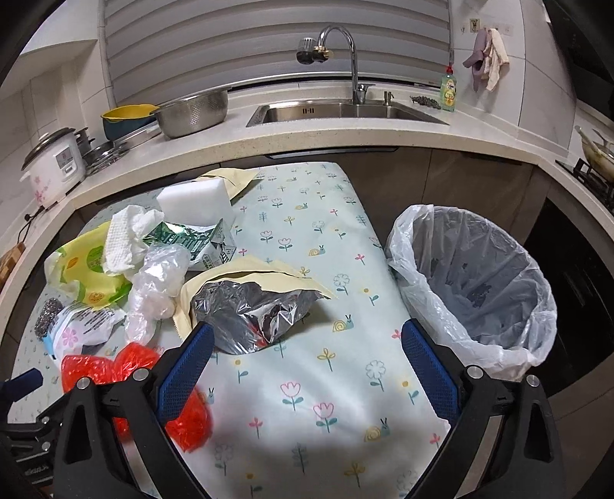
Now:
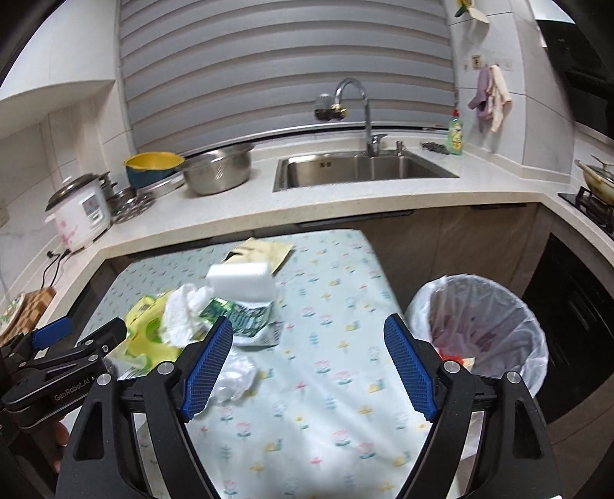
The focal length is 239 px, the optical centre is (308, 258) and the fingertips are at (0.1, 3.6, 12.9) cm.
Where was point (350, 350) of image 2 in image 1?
[313, 277]
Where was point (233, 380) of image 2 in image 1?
[159, 295]
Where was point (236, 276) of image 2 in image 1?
[187, 196]
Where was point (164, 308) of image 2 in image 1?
[107, 233]
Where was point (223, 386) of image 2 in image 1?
[151, 304]
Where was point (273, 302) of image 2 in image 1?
[223, 220]
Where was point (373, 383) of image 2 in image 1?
[340, 320]
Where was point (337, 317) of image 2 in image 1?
[300, 241]
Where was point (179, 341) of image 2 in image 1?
[116, 266]
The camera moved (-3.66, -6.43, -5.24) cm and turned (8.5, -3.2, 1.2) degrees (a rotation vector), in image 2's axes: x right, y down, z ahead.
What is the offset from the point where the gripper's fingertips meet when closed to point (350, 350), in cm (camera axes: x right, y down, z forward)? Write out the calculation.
Same point in image 1: (313, 277)
Lens distortion: too large to triangulate
Depth ≈ 29.0 cm
Right of the camera ≈ 5.5 cm
Down from the camera ≈ 12.0 cm
From the fingertips = (right, down, depth) - fingertips = (5.5, 12.0, 29.0) - (0.1, 3.6, 12.9) = (5.4, 8.4, 16.1) cm
Between the fingers? no
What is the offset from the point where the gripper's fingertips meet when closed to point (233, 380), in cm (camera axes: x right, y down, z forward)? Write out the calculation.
Same point in image 1: (159, 295)
Lens distortion: too large to triangulate
Depth ≈ 24.3 cm
Right of the camera ≈ -8.8 cm
Down from the camera ≈ 14.4 cm
From the fingertips = (right, down, depth) - fingertips = (-8.8, 14.4, 24.3) - (0.1, 3.6, 12.9) = (-8.9, 10.8, 11.4) cm
Between the fingers? no
